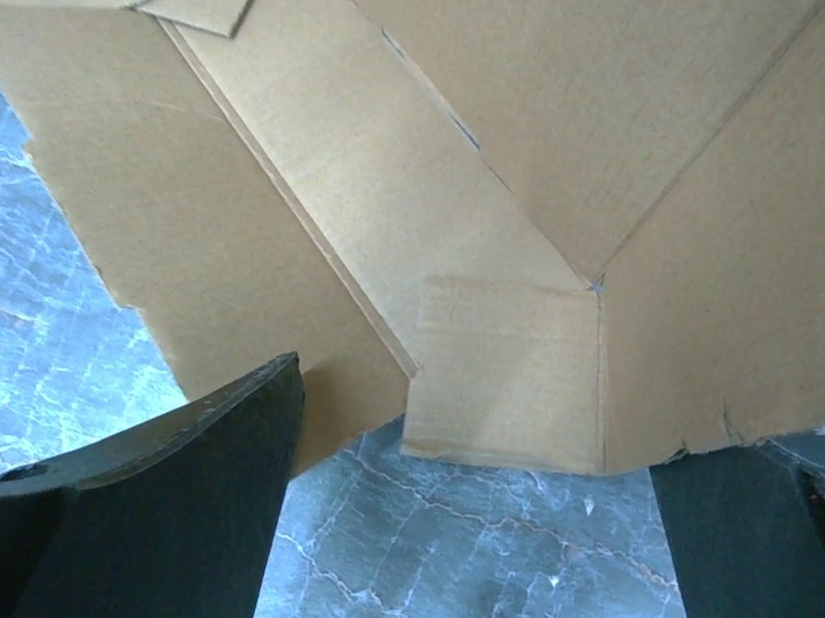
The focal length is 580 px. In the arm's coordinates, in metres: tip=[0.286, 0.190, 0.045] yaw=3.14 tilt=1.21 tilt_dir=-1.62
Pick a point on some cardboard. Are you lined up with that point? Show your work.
Cardboard: at (533, 244)
Spot straight below the gripper: (457, 383)
Offset right in the image ≈ 0.025 m
Offset up in the image ≈ 0.045 m
Image right, in the arm's axes = (cos(yaw), sin(yaw)) = (cos(3.14), sin(3.14)) = (-1.000, 0.002)
Image up, in the arm's axes = (-sin(yaw), cos(yaw)) = (-0.002, -1.000)
Move = offset right × image right + offset up × image up = 0.025 × (-1.000, 0.002) + 0.045 × (-0.002, -1.000) = (-0.025, -0.045) m
New position = tip + move = (0.286, 0.190) + (-0.025, -0.045) = (0.261, 0.145) m
Distance to move = √((-0.025)² + (-0.045)²) = 0.051 m
Lined up (within 0.02 m)? 0.051 ≥ 0.02, so no
